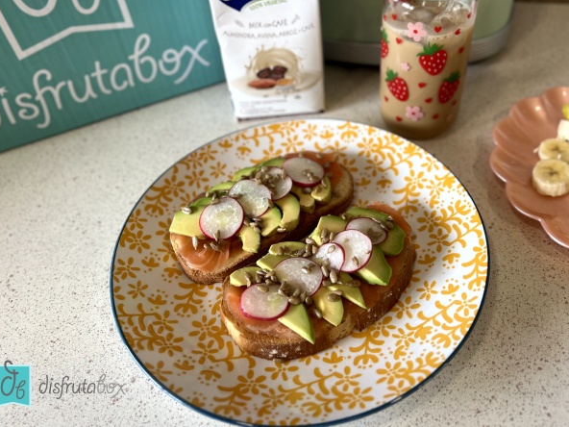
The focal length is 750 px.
the glass cup with strawberry print depth estimate	57.6 cm.
the surface at [369, 91] depth estimate	70.5 cm.
the patterned round plate at [356, 359] depth estimate	49.7 cm.
the radish slice at [263, 302] depth estimate	49.4 cm.
the avocado toast at [320, 285] depth estimate	49.9 cm.
the surface at [460, 211] depth estimate	55.7 cm.
Distance (the surface at [132, 87], the radish slice at [263, 302])	27.8 cm.
